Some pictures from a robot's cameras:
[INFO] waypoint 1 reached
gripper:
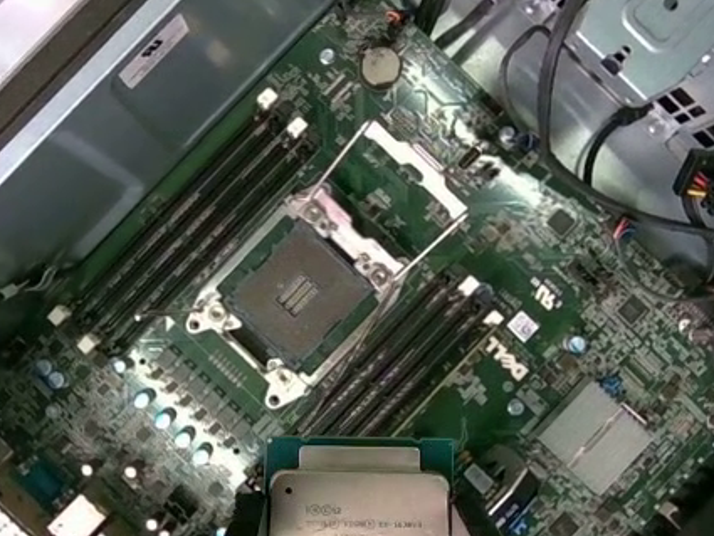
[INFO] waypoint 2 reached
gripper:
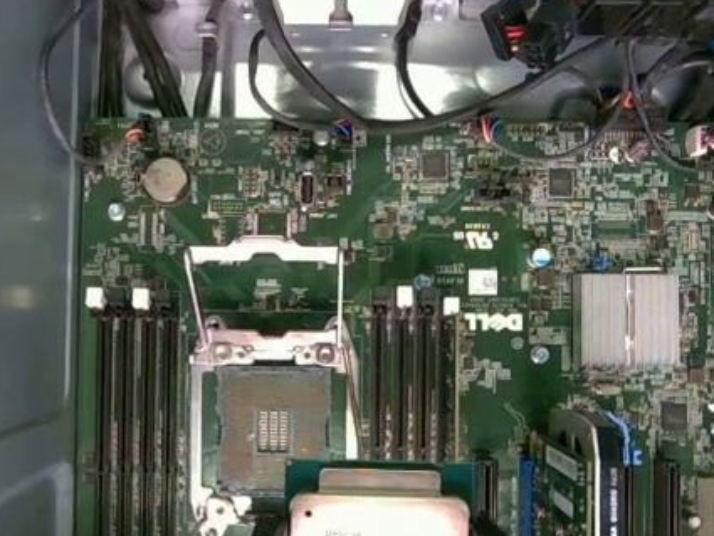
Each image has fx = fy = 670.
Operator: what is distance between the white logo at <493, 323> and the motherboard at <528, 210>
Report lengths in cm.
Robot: 5.4
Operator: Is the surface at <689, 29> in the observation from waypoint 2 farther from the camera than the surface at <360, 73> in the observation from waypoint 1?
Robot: no
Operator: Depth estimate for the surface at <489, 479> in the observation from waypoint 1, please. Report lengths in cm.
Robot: 28.7
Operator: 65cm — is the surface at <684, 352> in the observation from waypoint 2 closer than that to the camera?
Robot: yes
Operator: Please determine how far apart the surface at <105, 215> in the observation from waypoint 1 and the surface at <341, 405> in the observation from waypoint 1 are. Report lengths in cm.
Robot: 14.9
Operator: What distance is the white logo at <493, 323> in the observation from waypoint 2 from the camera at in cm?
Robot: 30.6
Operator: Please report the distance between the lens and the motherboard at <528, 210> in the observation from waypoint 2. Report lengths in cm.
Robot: 31.0
